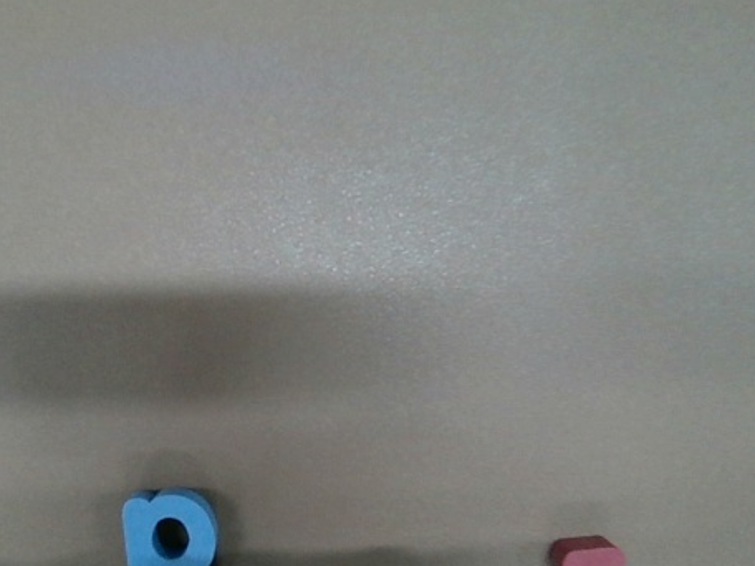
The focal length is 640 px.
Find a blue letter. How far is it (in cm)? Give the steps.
Pixel: (169, 525)
Endpoints: (127, 555), (216, 548)
Size in pixels = √((216 - 127)² + (555 - 548)²) = 89 px
Real size ≈ 2.3 cm
Distance from the camera = focal length × real size / size in pixels = 640 × 2.3 / 89 = 16.5 cm
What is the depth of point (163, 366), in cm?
16.7
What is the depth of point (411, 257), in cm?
16.4
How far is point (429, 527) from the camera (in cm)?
17.4
